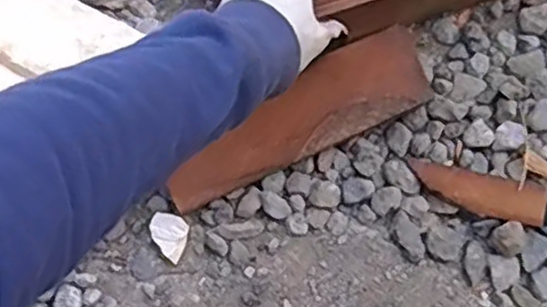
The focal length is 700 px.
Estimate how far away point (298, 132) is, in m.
0.621
